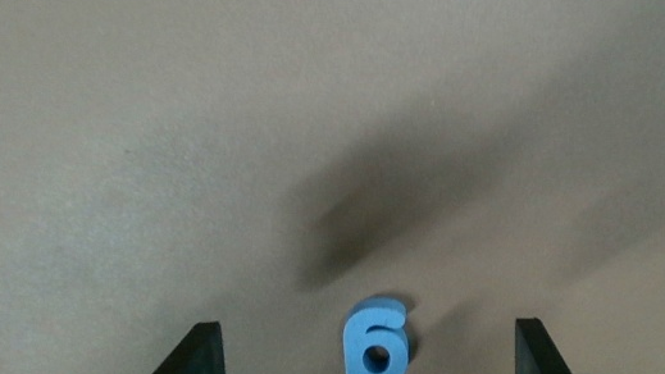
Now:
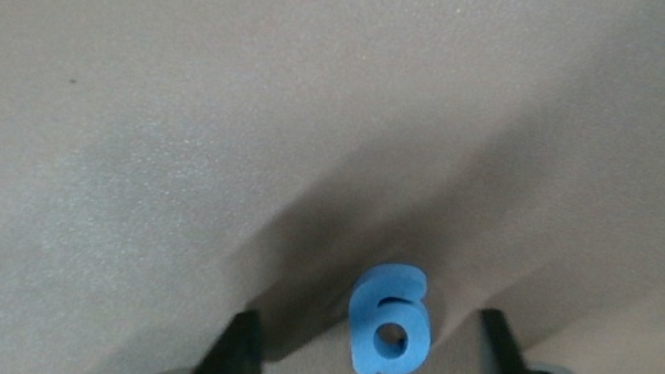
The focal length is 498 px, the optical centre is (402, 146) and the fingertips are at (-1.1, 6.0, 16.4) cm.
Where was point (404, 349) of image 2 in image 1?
[387, 365]
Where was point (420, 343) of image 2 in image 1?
[400, 360]
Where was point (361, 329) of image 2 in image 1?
[353, 350]
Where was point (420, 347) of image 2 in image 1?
[400, 363]
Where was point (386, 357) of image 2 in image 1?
[372, 372]
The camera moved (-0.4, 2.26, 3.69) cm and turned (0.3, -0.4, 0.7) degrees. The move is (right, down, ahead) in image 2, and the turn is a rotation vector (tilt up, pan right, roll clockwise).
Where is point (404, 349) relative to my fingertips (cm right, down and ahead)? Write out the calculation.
Same point in image 1: (387, 365)
Lens distortion: small, but the point shifts too little to triangulate reliably
Depth ~ 14.6 cm
Right of the camera = (x - centre x) * depth / focal length = (404 - 402) * 14.6 / 498 = 0.1 cm
Down from the camera = (y - centre y) * depth / focal length = (349 - 146) * 14.6 / 498 = 6.0 cm
Offset = (right, down, depth) - fingertips = (0.1, 6.0, 14.6) - (-1.1, 6.0, 16.4) = (1.2, 0.0, -1.8) cm
Between the fingers? yes
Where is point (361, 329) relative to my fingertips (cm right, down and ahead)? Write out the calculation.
Same point in image 1: (353, 350)
Lens distortion: small
Corrected for the turn = (353, 350) rotated by (-0.3, 0.4, -0.7) degrees = (359, 353)
Parallax in y = 353 - 329 = 24 px
Pixels from centre = 353 - 146 = 207 px
Depth = (focal length * move down - pixels from centre * move ahead) / parallax = (498 * 2.26 - 207 * 3.69) / 24 = (1125.48 - 763.83) / 24 = 361.65 / 24 = 15.1 cm
Right of the camera = (x - centre x) * depth / focal length = (361 - 402) * 15.1 / 498 = -1.2 cm
Down from the camera = (y - centre y) * depth / focal length = (329 - 146) * 15.1 / 498 = 5.5 cm
Offset = (right, down, depth) - fingertips = (-1.2, 5.5, 15.1) - (-1.1, 6.0, 16.4) = (-0.1, -0.5, -1.3) cm
Between the fingers? yes
